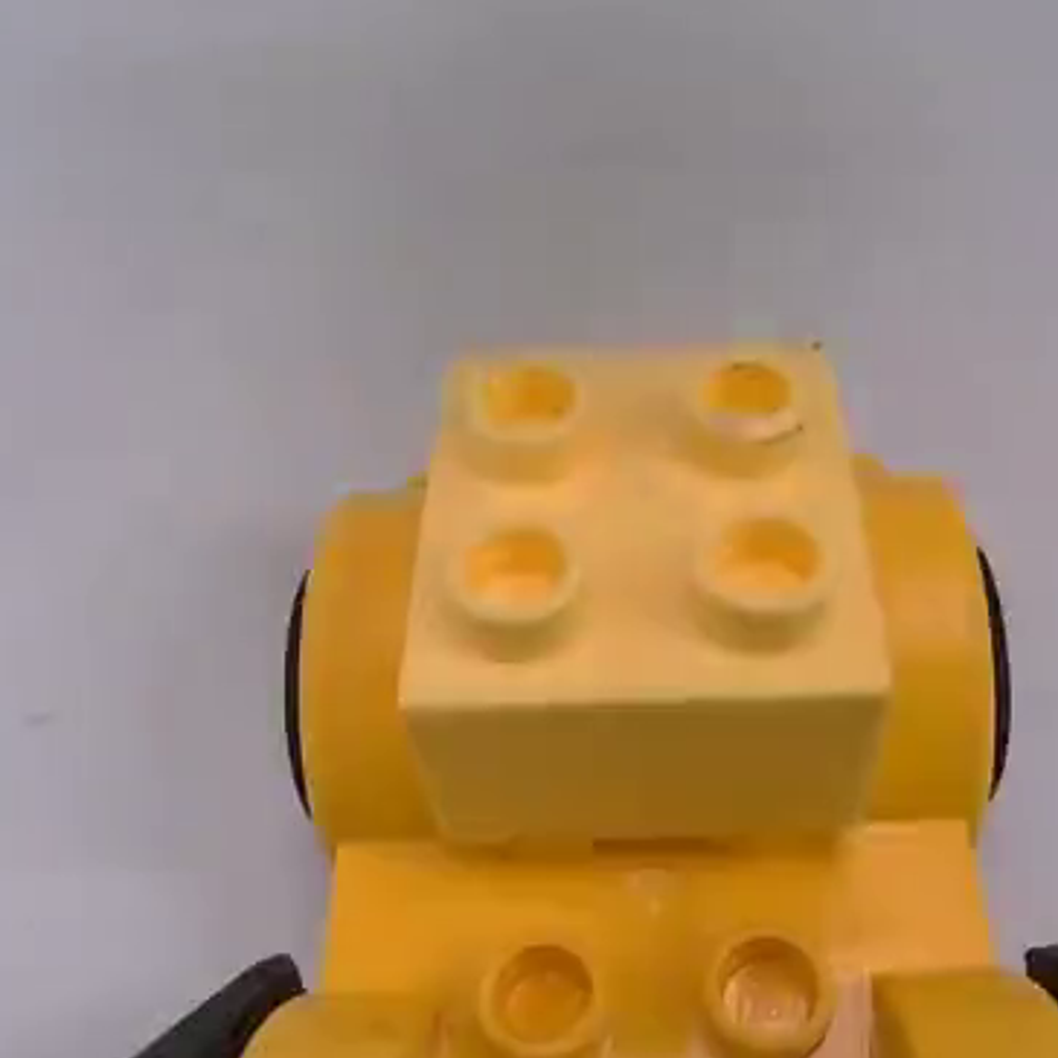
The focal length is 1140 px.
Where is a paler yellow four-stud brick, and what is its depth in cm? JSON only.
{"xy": [646, 594], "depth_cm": 7.8}
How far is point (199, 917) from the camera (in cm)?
11.0
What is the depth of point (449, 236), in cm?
17.0
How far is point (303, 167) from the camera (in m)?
0.18
